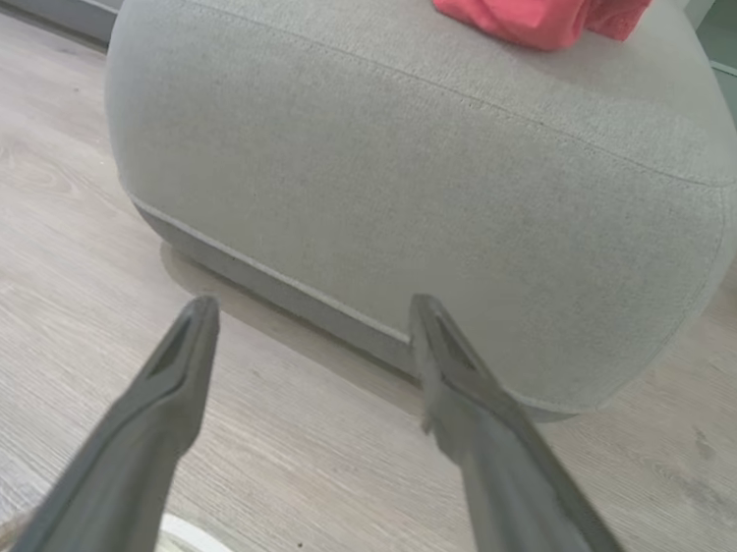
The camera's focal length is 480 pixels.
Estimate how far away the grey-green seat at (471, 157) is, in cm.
41.1
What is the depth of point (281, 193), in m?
0.448
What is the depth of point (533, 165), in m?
0.342
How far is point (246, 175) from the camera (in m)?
0.457
